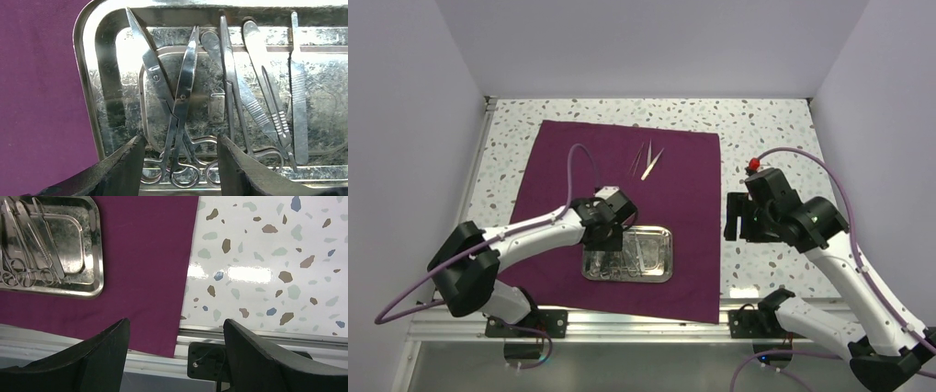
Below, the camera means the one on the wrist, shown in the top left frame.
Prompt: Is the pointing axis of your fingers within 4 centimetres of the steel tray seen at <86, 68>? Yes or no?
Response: No

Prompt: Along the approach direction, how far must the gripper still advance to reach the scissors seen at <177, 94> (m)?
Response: Roughly 0.038 metres.

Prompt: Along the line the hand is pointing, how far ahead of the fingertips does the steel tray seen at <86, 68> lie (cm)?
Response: About 4.6 centimetres along the axis.

